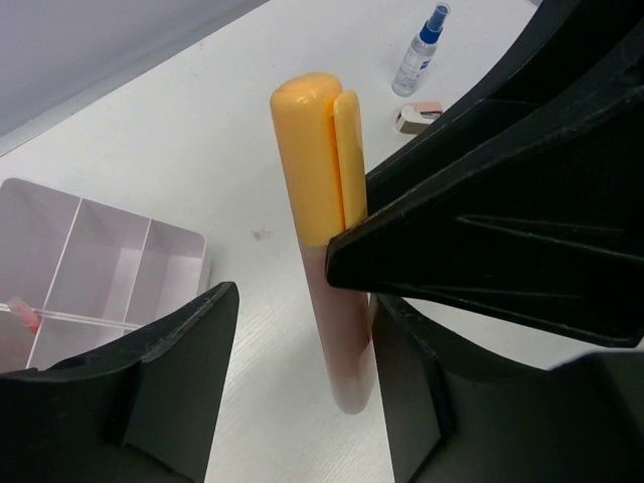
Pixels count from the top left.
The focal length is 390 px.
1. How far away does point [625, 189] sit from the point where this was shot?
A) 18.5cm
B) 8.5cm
B) 8.5cm
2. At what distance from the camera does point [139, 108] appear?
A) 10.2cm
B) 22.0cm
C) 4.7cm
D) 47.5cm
D) 47.5cm
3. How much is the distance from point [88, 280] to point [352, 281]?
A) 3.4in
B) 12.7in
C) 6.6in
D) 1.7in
B) 12.7in
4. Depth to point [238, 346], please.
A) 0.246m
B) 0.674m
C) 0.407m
C) 0.407m
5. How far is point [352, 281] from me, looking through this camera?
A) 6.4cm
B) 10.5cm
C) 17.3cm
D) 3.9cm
B) 10.5cm
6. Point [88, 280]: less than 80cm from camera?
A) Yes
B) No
A) Yes
